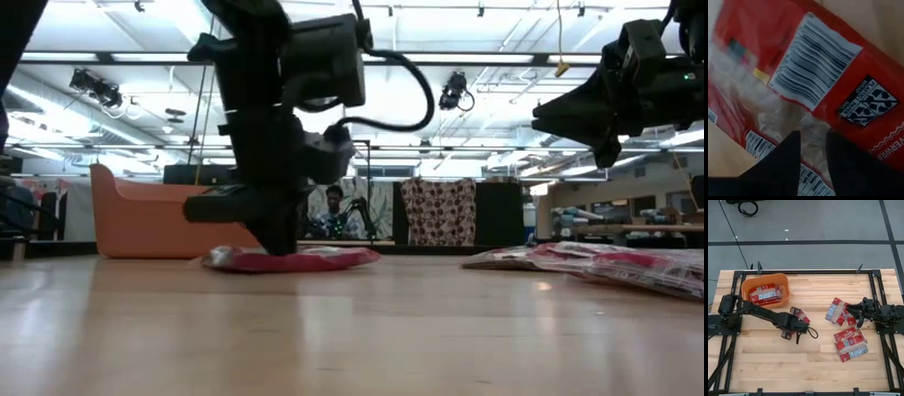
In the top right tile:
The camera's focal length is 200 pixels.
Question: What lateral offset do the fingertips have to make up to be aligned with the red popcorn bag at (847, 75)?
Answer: Right 8 mm.

